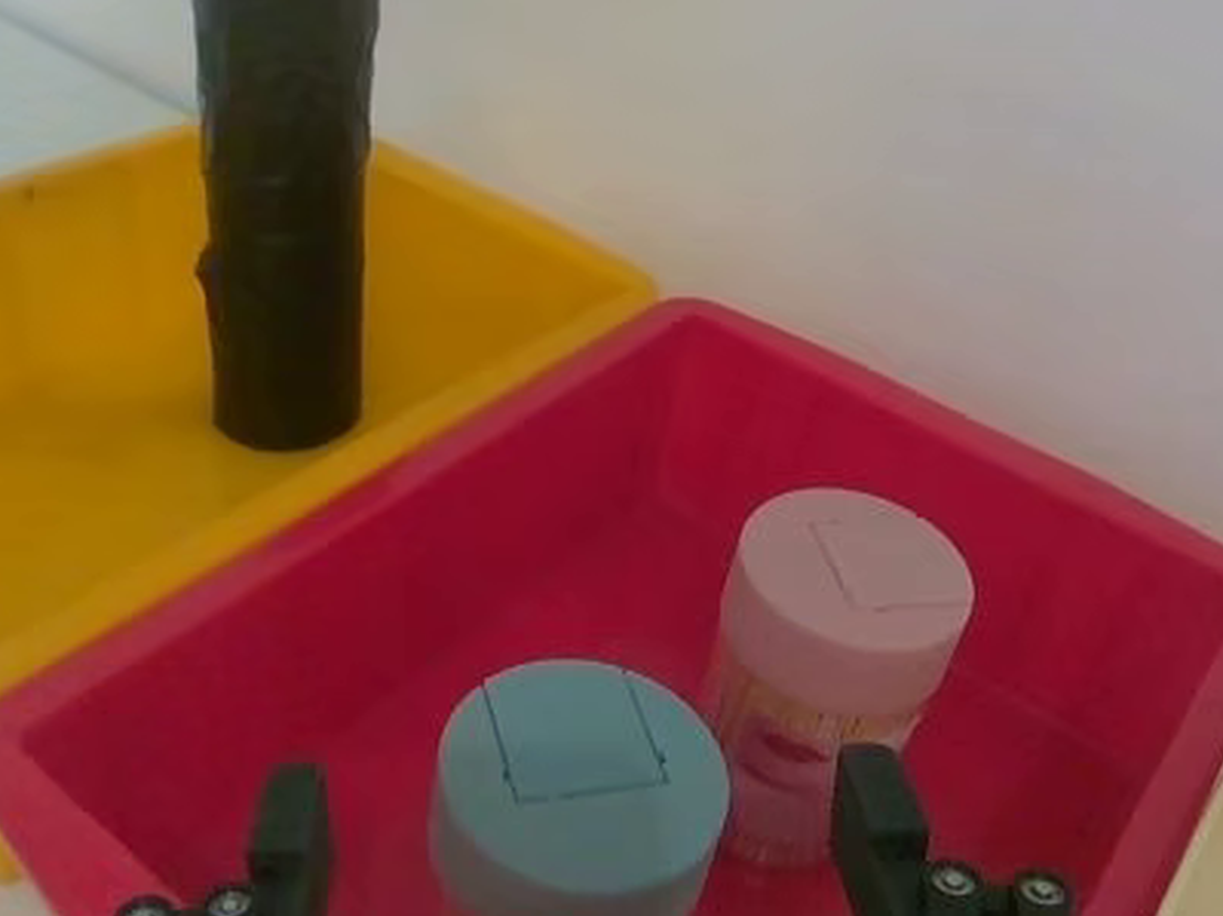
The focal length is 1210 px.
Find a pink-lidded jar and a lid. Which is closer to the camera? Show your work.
Pink-lidded jar: at (847, 601), depth ≈ 24.4 cm
Lid: at (580, 779), depth ≈ 19.9 cm
Depths: 19.9 < 24.4
Closer: lid
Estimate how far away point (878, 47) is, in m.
0.349
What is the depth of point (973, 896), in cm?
14.7
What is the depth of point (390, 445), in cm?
29.2
